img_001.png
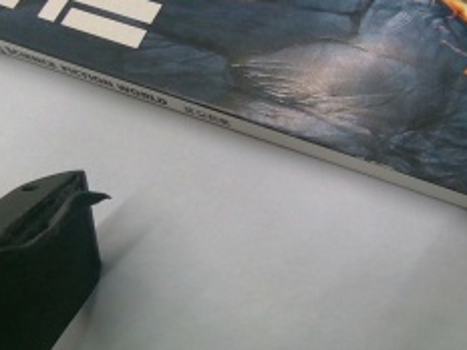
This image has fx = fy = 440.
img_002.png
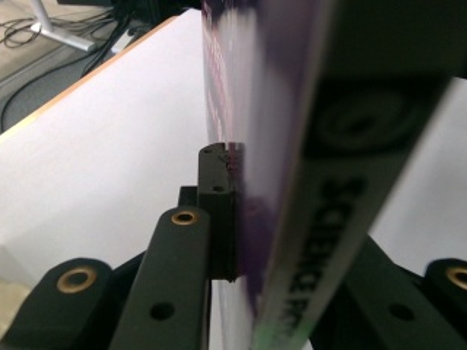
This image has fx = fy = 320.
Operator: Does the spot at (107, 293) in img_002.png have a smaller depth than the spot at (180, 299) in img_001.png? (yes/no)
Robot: Yes.
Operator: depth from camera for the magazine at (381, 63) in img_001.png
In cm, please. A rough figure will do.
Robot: 11
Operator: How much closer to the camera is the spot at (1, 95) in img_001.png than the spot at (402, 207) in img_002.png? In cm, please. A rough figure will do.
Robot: 19
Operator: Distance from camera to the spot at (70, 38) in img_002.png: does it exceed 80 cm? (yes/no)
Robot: Yes.
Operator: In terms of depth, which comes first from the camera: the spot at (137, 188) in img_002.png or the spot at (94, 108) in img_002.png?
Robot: spot at (137, 188) in img_002.png
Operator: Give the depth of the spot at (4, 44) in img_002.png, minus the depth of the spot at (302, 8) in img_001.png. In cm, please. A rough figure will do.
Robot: 169
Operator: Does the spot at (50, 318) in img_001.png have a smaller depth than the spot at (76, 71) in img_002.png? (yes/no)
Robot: Yes.
